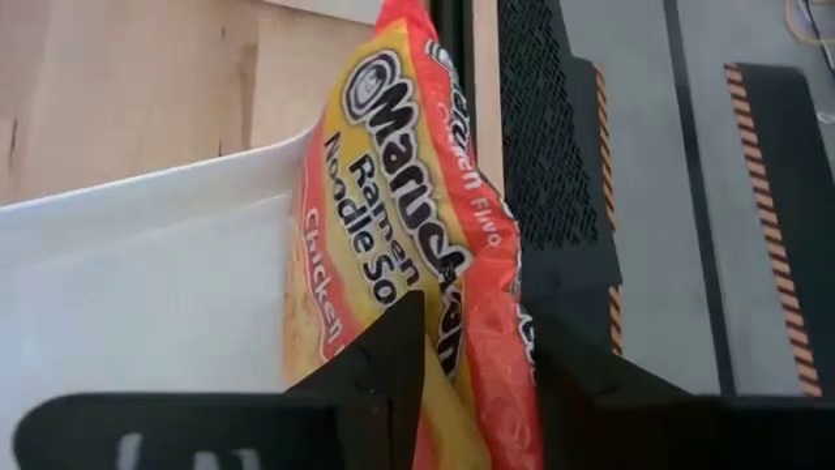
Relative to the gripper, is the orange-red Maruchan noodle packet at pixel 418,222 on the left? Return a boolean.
true
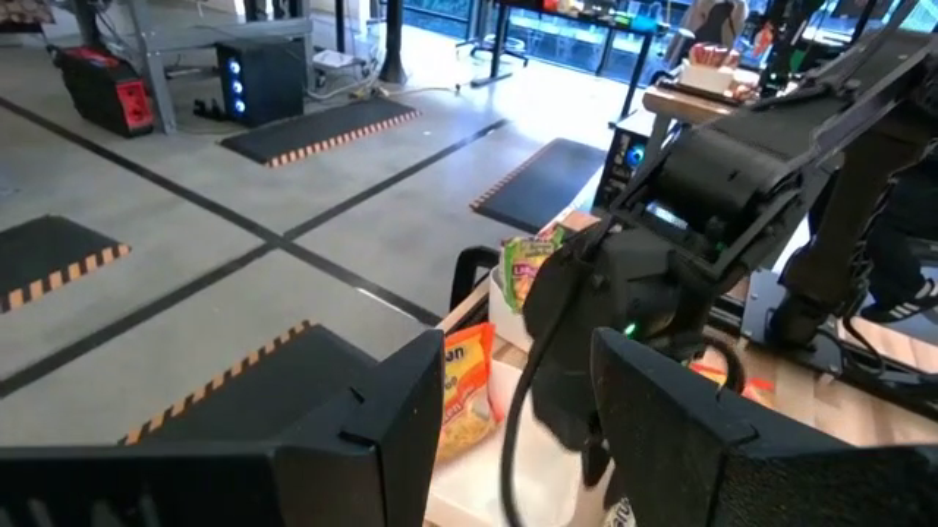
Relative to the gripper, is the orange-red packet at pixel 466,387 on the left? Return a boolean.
true
